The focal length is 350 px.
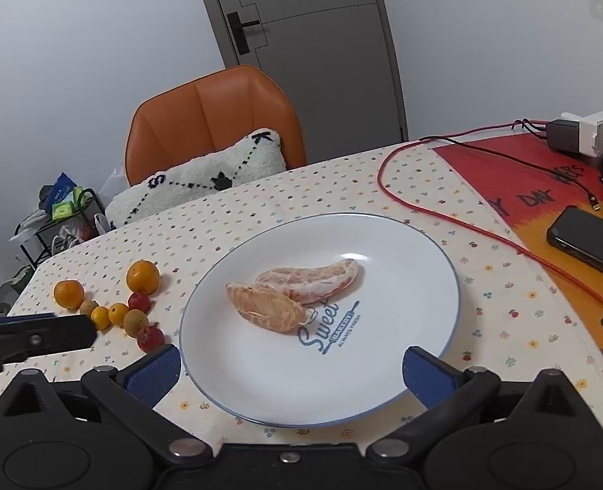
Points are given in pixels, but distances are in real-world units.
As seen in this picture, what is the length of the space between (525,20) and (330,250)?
2.928ft

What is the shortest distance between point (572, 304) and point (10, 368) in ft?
2.019

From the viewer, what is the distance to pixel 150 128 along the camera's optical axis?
858 mm

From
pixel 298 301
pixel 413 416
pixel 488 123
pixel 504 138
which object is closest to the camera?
pixel 413 416

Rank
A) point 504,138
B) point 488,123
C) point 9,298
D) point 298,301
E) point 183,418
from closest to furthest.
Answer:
point 183,418
point 298,301
point 504,138
point 488,123
point 9,298

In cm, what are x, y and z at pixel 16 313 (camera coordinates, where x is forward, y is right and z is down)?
(41.5, -46.3, 10.4)

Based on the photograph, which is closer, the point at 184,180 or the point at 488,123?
the point at 184,180

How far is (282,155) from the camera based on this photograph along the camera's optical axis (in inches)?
34.48

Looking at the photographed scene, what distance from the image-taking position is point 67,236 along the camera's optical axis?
171.6 centimetres

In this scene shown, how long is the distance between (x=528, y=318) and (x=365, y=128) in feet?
6.062

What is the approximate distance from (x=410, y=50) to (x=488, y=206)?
148.3 centimetres

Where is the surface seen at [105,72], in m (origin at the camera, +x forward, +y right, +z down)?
(1.512, -1.059, -0.968)

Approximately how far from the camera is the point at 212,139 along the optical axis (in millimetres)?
929

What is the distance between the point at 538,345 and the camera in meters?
0.198

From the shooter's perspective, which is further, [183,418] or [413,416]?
[183,418]

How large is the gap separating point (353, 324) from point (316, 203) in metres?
0.211

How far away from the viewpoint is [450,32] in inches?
40.72

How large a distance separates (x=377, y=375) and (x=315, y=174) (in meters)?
0.349

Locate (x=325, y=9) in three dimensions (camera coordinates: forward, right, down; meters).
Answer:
(1.501, 0.136, -1.232)

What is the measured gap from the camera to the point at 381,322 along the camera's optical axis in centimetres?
25.2

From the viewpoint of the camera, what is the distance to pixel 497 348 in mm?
210

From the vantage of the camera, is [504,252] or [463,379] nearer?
[463,379]

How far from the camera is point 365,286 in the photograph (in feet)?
0.937
